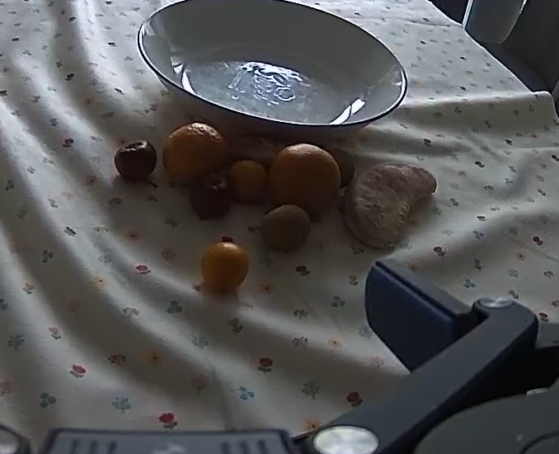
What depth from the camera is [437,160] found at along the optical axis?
0.454 meters

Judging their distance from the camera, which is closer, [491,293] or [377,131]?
[491,293]

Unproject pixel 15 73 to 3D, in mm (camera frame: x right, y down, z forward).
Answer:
(-199, -114, 423)

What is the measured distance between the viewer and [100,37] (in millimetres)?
492

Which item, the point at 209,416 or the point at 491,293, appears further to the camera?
the point at 491,293

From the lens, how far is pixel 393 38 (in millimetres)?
603

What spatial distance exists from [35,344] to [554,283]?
0.313 m

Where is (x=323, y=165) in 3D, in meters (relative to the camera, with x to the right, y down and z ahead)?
(0.026, -0.036, 0.360)

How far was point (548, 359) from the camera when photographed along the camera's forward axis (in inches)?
3.62

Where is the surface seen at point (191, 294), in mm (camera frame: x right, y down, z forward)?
(-43, 34, 307)

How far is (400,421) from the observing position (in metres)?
0.071

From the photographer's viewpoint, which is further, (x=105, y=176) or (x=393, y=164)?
(x=393, y=164)

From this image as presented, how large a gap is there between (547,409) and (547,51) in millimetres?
1474

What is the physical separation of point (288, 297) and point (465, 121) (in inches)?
10.24

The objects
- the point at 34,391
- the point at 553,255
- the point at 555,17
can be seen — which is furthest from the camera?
the point at 555,17

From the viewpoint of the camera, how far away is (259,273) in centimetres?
33.6

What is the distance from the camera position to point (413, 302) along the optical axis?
4.76 inches

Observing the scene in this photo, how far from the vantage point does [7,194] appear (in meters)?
0.330

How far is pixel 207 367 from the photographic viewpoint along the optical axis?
0.922 ft

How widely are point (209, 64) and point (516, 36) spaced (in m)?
1.178

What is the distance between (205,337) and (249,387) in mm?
33

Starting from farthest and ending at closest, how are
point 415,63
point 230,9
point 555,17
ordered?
point 555,17
point 415,63
point 230,9

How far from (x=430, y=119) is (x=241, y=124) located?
182mm
